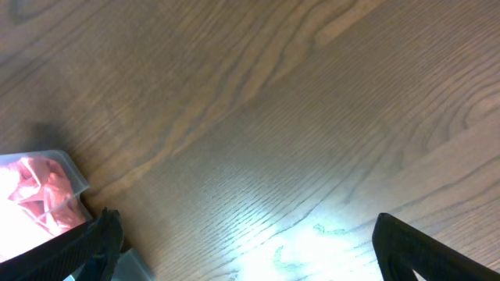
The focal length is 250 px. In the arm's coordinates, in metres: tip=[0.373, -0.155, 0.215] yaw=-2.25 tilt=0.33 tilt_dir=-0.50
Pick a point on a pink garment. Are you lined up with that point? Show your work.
Pink garment: at (35, 186)
Where the gripper would land: (258, 147)
Offset right in the image: about -0.247 m
Offset up in the image: about -0.039 m
Image right, in the arm's axes = (cos(yaw), sin(yaw)) = (cos(-2.25), sin(-2.25)) = (-0.628, -0.778)
Image up, in the arm's axes = (-sin(yaw), cos(yaw)) = (0.778, -0.628)
Move = offset right * image right + offset up * image up = -0.247 * (-0.628, -0.778) + (-0.039) * (0.778, -0.628) = (0.125, 0.217) m
Target = tip + move = (0.373, -0.155) + (0.125, 0.217) = (0.498, 0.062) m
Distance to move = sqrt(0.125^2 + 0.217^2) = 0.250 m
Lined up (within 0.02 m)? 0.250 >= 0.02, so no
